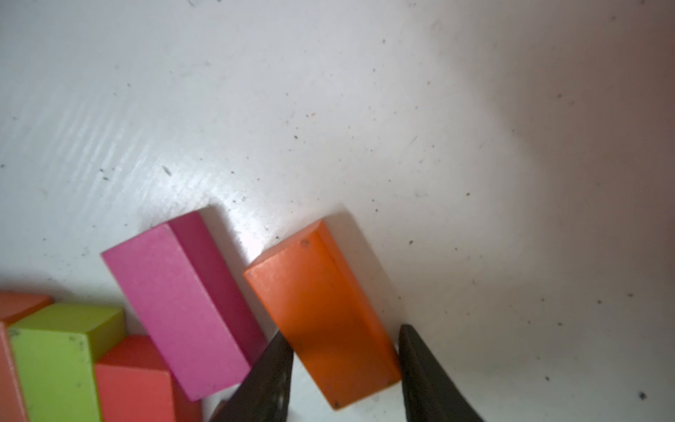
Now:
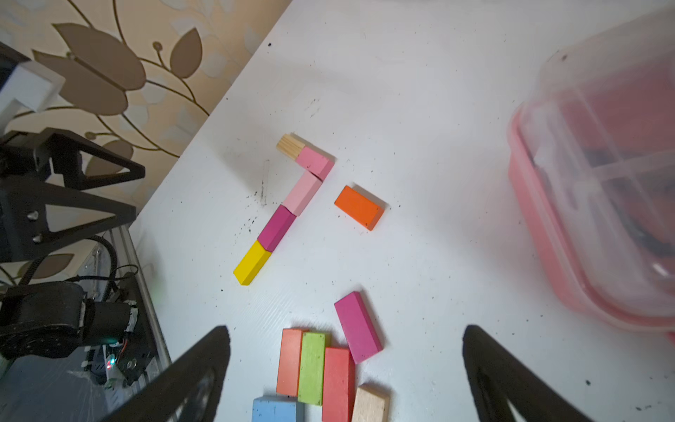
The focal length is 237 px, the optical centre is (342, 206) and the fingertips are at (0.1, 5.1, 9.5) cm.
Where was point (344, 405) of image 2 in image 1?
out of view
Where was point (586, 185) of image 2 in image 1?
out of view
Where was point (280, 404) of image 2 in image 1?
out of view
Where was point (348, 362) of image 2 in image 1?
[170, 395]
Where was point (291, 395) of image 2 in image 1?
out of view
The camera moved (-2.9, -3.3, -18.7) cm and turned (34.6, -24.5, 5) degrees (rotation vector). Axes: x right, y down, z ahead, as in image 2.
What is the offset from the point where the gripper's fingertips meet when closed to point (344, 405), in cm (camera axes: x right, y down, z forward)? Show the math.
In image 1: out of view, so can't triangulate
Depth by eye ≈ 22.7 cm
Right of the camera ≈ 0.1 cm
Down from the camera ≈ 17.8 cm
Offset = (right, down, depth) - fingertips = (0.1, 17.8, 22.7) - (0.1, 5.1, 9.5) = (0.0, 12.7, 13.2) cm
Would the fingertips close on that exact spot? no
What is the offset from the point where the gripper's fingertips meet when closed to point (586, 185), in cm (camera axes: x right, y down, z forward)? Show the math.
In image 1: out of view, so can't triangulate
Depth by eye ≈ 13.0 cm
Right of the camera = (x - centre x) * depth / focal length = (586 - 342) * 13.0 / 237 = 13.4 cm
Down from the camera = (y - centre y) * depth / focal length = (185 - 206) * 13.0 / 237 = -1.2 cm
Offset = (right, down, depth) - fingertips = (13.4, -1.2, 13.0) - (0.1, 5.1, 9.5) = (13.3, -6.3, 3.5) cm
Would the fingertips close on that exact spot? no
